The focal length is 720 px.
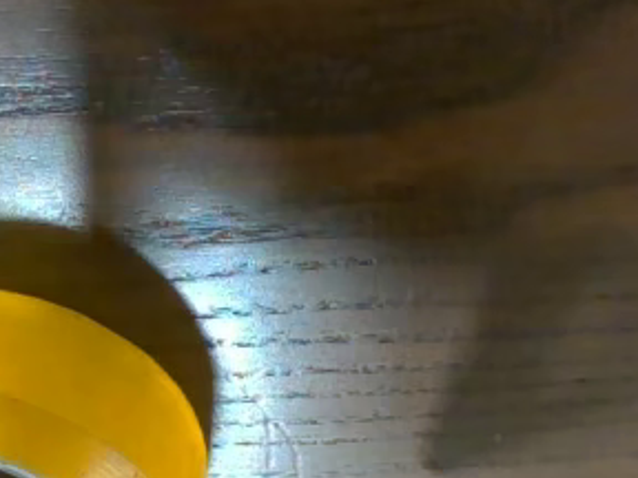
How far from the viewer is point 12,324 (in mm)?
83

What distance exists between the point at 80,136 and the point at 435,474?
69mm

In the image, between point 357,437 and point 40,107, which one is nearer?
point 40,107

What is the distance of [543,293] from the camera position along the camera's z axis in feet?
0.302

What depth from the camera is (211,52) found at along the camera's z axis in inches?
3.00

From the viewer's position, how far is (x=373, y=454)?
0.104 meters

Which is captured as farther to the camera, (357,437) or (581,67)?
(357,437)

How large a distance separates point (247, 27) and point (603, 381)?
0.065 metres

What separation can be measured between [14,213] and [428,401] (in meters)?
0.060

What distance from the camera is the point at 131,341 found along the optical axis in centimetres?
9.3

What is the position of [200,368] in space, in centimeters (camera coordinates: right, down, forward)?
(-1.6, 1.8, 9.5)

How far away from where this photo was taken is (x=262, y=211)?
0.085 m

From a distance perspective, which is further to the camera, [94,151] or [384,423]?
[384,423]

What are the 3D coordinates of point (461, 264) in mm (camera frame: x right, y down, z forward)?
(17, 3, 90)

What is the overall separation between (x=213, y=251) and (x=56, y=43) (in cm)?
3.0

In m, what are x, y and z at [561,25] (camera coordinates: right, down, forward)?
(0.024, -0.021, 0.077)

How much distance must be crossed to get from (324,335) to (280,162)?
24mm

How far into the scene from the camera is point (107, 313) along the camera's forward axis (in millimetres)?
90

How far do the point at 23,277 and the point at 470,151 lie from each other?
5.6 centimetres

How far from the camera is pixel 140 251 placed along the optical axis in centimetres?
8.7

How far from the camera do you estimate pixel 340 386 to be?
9.8 centimetres
